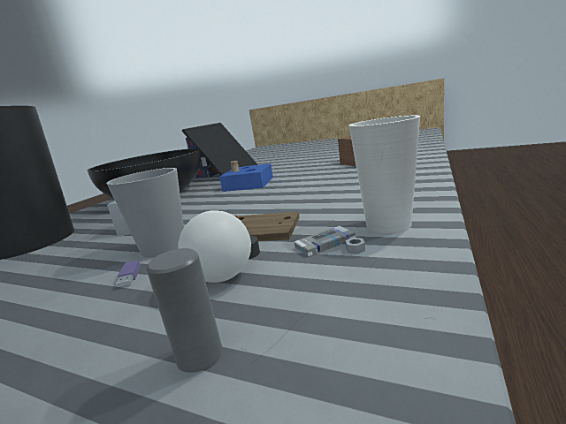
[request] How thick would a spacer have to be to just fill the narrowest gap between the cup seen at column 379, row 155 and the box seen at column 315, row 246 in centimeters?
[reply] 2.4
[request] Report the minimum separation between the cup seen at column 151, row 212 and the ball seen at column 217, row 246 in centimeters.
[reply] 6.6
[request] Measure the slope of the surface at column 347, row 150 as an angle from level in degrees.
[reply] 90
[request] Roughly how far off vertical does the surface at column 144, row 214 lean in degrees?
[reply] 7
